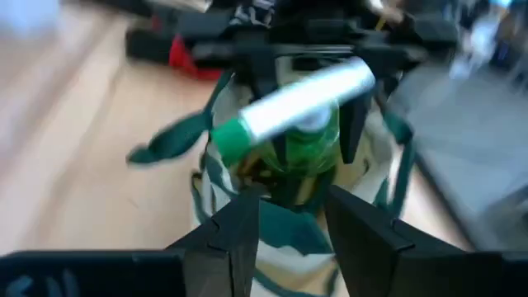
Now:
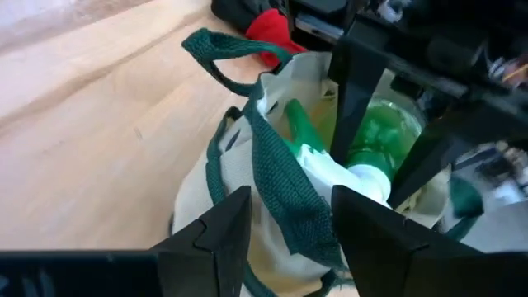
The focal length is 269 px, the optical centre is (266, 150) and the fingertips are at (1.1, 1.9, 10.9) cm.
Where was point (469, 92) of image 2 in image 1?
[355, 47]
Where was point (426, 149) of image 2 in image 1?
[350, 107]
